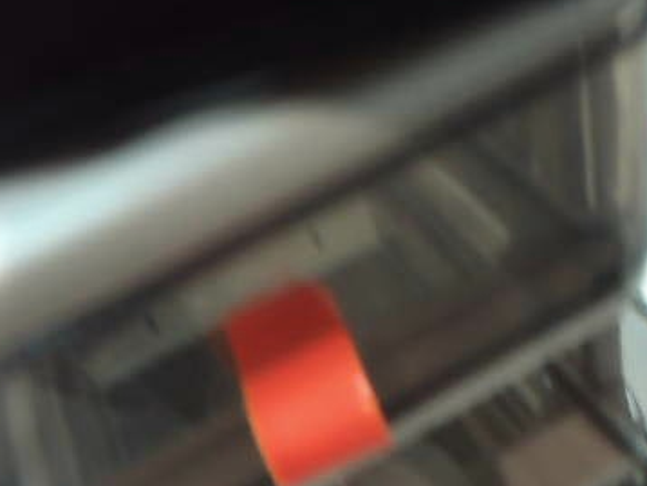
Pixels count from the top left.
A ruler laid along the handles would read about 2.5 cm.
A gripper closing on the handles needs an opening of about 1.6 cm.
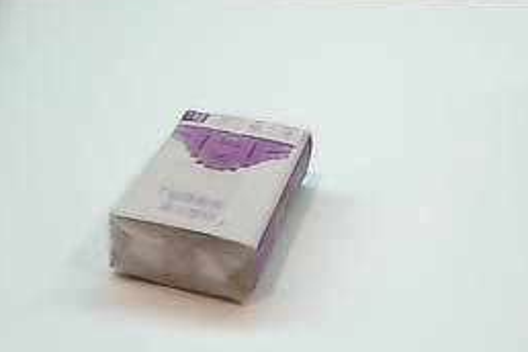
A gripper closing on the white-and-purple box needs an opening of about 5.9 cm.
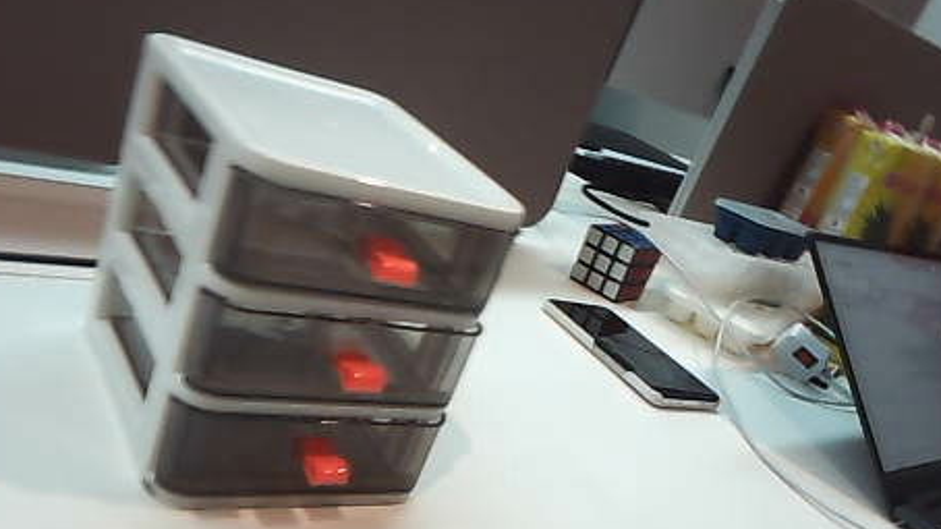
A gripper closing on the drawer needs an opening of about 3.9 cm.
